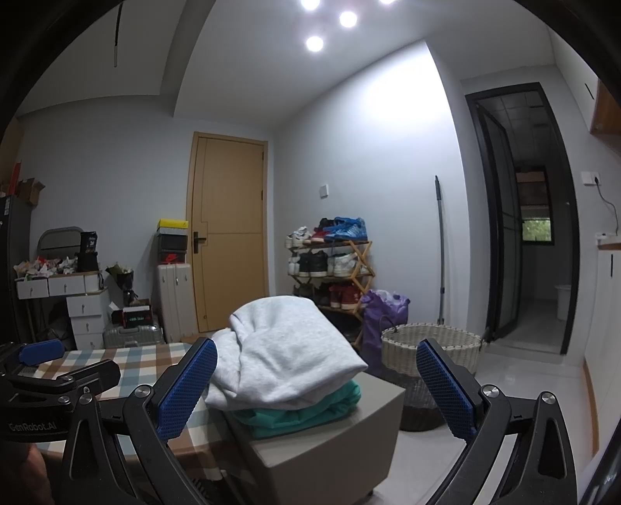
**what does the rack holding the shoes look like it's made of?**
It looks like it's made of wood.

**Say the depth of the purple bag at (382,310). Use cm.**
116.1 cm.

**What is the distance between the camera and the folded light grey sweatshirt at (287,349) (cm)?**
39.9 cm.

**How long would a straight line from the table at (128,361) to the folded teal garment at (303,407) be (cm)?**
70.9 cm.

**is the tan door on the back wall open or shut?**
shut

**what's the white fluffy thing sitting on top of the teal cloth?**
It's a folded white towel or similar soft cloth.

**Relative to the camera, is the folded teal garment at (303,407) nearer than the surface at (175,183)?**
Yep.

